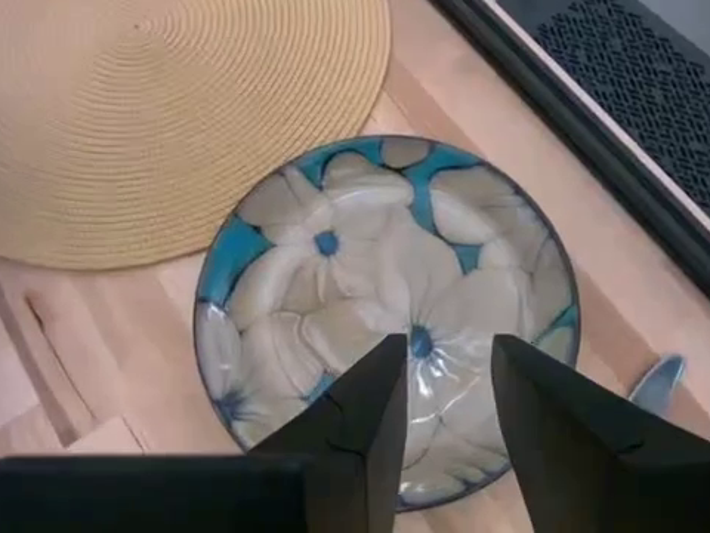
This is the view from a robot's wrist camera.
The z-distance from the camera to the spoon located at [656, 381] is 26.4cm.
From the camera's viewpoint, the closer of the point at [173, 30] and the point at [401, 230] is the point at [401, 230].
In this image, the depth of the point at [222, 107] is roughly 34.8cm.
